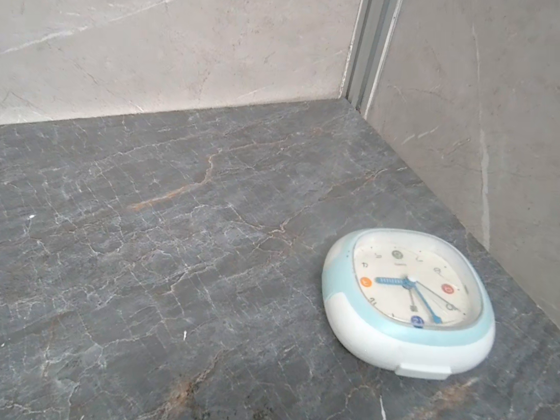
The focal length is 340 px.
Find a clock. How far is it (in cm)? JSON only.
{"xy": [407, 301], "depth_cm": 20.2}
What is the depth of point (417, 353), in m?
0.194
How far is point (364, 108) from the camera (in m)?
0.497
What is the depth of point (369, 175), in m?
0.354
